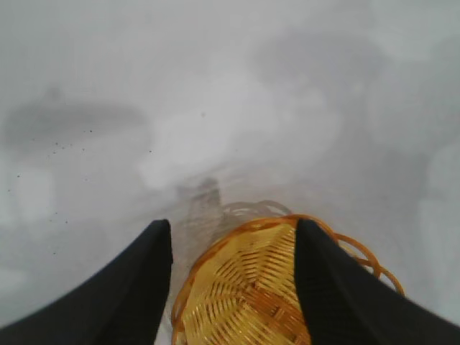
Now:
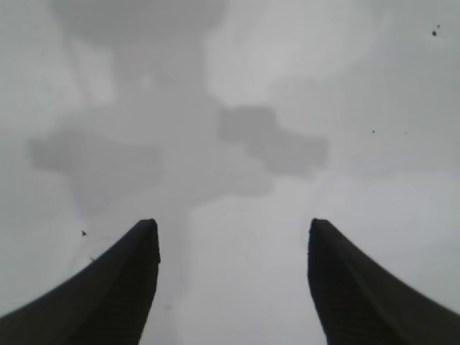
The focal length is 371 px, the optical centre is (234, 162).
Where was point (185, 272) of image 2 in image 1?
out of view
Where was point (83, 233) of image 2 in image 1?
out of view
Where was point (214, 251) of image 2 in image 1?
out of view
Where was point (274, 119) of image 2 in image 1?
out of view
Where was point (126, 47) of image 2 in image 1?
out of view
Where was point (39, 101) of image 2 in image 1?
out of view
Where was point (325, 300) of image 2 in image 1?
on the gripper
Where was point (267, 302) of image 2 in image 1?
out of view
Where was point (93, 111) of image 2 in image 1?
out of view
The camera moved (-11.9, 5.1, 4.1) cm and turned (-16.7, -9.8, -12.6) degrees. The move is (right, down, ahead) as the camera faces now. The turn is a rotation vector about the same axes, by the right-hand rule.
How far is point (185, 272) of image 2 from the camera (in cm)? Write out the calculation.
In image 1: out of view, so can't triangulate
Estimated depth ≈ 24.5 cm
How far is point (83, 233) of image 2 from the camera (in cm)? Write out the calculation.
In image 1: out of view, so can't triangulate
Estimated depth ≈ 23.5 cm
